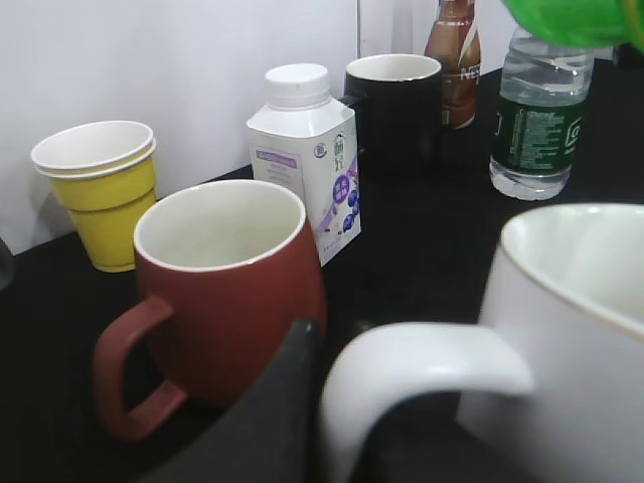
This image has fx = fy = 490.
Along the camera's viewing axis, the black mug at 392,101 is 39.3 centimetres out.
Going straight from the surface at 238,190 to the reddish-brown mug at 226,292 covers 7.5 centimetres.
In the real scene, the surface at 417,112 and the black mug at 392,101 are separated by 2.3 centimetres, point to point.
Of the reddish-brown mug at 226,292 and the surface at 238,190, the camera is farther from the surface at 238,190.
